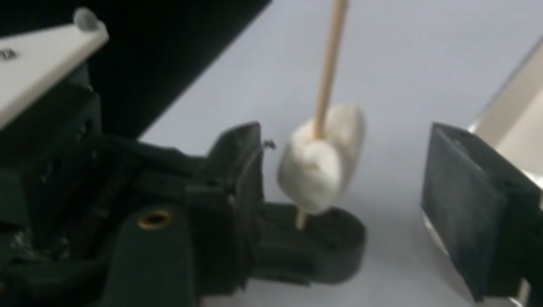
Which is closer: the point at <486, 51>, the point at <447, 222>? the point at <447, 222>
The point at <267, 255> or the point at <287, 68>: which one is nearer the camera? the point at <267, 255>
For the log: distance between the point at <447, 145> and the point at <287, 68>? around 26.5 cm
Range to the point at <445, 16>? around 25.5 cm
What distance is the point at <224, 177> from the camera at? around 7.8 cm
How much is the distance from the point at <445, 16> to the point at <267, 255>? around 21.6 cm
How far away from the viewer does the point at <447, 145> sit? around 8.9 cm
